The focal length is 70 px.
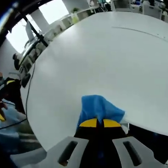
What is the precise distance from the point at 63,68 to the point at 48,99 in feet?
0.378

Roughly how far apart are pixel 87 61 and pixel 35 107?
0.846 ft

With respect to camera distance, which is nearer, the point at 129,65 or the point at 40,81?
the point at 129,65

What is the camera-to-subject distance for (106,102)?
0.369 ft

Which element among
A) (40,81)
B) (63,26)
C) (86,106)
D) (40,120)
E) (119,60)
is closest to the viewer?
(86,106)

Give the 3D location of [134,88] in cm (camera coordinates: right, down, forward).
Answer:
(10.5, 0.8, 12.7)

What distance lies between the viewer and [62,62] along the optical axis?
27.1 centimetres

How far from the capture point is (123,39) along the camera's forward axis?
0.208 meters

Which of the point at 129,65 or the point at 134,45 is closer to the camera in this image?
the point at 129,65

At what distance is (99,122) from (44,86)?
0.781 ft

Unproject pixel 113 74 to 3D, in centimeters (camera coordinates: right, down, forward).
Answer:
(6.8, -2.3, 16.2)

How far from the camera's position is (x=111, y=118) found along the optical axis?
0.321ft

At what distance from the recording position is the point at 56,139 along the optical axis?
145 mm

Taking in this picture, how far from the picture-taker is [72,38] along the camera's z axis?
1.179 feet

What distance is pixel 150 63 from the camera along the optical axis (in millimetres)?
130

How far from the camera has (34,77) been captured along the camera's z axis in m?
0.340

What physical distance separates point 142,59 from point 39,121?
373mm
